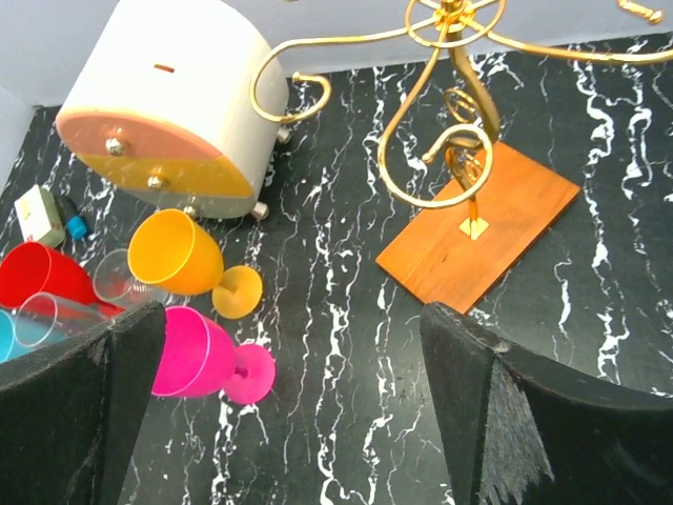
The camera is separated from the surface at (45, 101) by 90.4 cm.
The surface at (306, 66) is farther from the camera than the surface at (412, 382) by 21.2 cm.
The z-distance from the camera to the surface at (123, 27) is 48.6 cm.
In camera coordinates, the surface at (305, 146) has a depth of 67.4 cm.
Taking depth into account, the surface at (305, 146) and the surface at (212, 67) are 21.8 cm apart.
The image puts the surface at (288, 457) at a depth of 51.4 cm.
